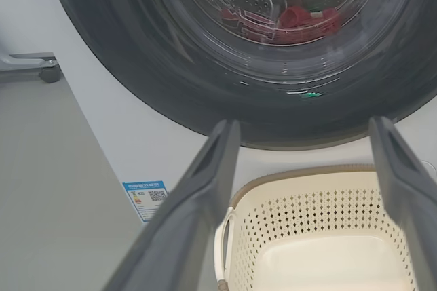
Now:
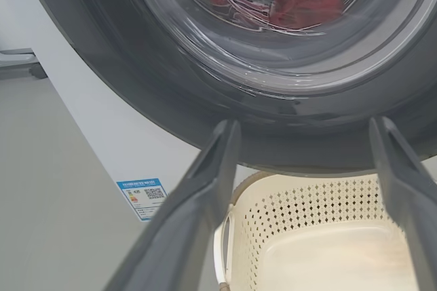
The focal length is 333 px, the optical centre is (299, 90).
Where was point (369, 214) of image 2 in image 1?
[363, 223]
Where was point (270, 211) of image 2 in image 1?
[268, 216]
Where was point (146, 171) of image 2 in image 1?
[152, 173]
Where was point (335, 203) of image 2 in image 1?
[331, 211]
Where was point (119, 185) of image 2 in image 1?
[125, 186]
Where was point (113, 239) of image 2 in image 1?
[115, 239]
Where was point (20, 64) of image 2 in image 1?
[30, 68]
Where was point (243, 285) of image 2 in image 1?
[240, 286]
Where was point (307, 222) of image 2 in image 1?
[303, 229]
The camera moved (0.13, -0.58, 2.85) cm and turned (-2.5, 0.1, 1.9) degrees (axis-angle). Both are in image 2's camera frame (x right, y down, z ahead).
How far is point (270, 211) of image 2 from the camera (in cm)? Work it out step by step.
In image 1: (268, 216)
Lens distortion: small
Without the rotation = (268, 216) rotated by (2.5, -0.1, -1.9) degrees = (272, 201)
Parallax in y = 201 - 211 = -10 px
Pixels from centre = 201 - 90 = 111 px
Depth = (focal length · move down - pixels from centre · move ahead) / parallax = (333 · (-0.58) - 111 · 2.85) / (-10) = (-193.14 - 316.35) / (-10) = -509.49 / (-10) = 50.9 cm
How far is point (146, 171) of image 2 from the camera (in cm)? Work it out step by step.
In image 1: (152, 173)
Lens distortion: small
Without the rotation = (152, 173) rotated by (2.5, -0.1, -1.9) degrees = (155, 163)
Parallax in x = 155 - 146 = 9 px, too small to triangulate
Estimated depth ≈ 48.9 cm
